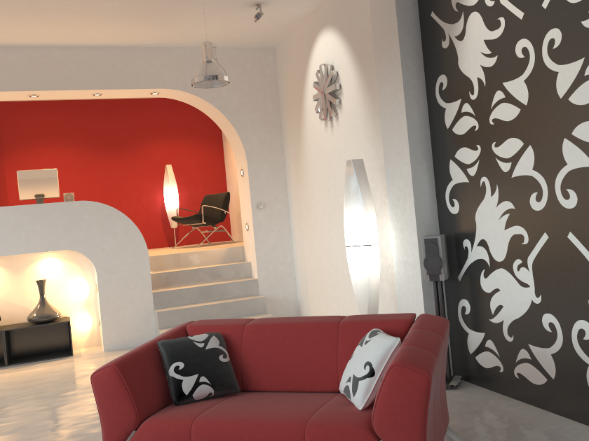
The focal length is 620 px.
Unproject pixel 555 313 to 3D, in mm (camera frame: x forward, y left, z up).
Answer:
(3761, -1568, -557)

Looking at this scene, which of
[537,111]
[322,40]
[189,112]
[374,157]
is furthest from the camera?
[189,112]

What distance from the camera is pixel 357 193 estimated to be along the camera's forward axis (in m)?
5.18

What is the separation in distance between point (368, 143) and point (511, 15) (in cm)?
210

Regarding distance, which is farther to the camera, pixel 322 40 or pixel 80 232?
pixel 80 232

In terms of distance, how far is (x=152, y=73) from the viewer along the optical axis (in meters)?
7.34

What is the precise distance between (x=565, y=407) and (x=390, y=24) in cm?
299

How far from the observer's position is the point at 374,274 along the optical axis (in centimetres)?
522

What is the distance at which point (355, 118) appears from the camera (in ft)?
19.6

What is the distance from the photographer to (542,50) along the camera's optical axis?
3653mm

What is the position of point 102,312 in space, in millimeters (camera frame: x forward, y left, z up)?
(7088, 2187, -1050)

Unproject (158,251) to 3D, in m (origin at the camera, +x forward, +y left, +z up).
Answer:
(8.93, 1.95, -0.45)

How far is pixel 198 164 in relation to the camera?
10.5m

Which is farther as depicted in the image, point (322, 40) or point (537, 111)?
point (322, 40)

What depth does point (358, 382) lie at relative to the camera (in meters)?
3.09

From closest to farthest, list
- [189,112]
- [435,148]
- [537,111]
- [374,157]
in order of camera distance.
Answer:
1. [537,111]
2. [435,148]
3. [374,157]
4. [189,112]

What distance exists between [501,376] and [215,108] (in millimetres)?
4771

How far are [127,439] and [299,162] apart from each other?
4688 mm

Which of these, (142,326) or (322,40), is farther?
(142,326)

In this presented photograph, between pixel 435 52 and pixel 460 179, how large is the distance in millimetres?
989

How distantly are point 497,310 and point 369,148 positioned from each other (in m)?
2.09

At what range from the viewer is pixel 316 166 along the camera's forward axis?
22.8 ft

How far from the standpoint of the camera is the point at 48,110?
9.73 meters
